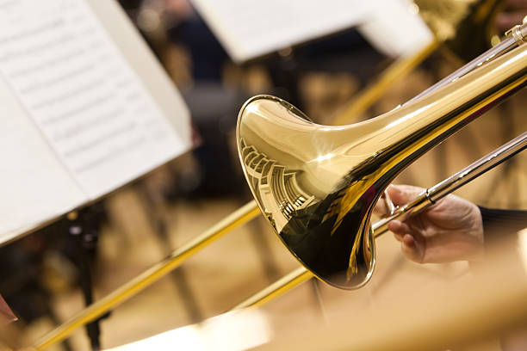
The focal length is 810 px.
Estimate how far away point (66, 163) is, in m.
0.982
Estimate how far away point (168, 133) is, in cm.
106.3
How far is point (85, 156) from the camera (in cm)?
99.4
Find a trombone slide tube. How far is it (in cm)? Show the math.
Pixel: (452, 183)
Edge pixels: (373, 231), (526, 138)
Apparent size = √((526 − 373)² + (231 − 138)²) = 179 px
True size ≈ 19.0 cm
Depth = focal length × true size / apparent size = 810 × 19.0 / 179 = 86.0 cm
